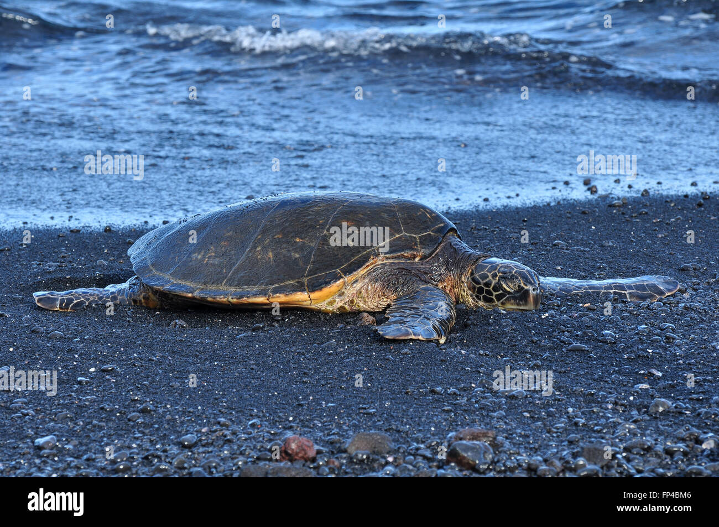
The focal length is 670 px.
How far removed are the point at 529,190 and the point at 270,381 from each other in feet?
14.5

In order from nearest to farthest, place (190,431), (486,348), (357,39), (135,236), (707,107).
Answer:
(190,431) < (486,348) < (135,236) < (707,107) < (357,39)

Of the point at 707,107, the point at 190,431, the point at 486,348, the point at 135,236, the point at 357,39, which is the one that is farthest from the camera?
the point at 357,39

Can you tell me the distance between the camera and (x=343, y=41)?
13719 mm

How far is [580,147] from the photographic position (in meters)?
8.31

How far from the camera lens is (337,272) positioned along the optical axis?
14.1 ft

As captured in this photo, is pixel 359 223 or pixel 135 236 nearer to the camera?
pixel 359 223

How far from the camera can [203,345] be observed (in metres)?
3.94

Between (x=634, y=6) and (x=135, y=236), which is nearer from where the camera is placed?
(x=135, y=236)

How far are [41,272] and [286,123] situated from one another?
493 centimetres

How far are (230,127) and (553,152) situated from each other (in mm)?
4354

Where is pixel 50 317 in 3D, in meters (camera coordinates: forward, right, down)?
(4.41, -2.05, 0.35)

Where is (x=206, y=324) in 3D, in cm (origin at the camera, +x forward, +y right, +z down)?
(434, -100, 40)

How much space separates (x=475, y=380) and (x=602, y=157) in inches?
210

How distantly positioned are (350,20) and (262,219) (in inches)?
513

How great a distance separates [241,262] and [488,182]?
147 inches

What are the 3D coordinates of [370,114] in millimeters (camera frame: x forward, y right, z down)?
(9969, 161, -2233)

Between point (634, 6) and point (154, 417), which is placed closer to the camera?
point (154, 417)

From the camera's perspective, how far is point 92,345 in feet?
12.9

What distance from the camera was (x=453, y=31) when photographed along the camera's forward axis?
13984 millimetres

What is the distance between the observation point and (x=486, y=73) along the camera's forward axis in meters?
11.6

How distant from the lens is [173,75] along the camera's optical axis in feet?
39.9

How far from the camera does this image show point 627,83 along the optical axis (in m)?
10.8
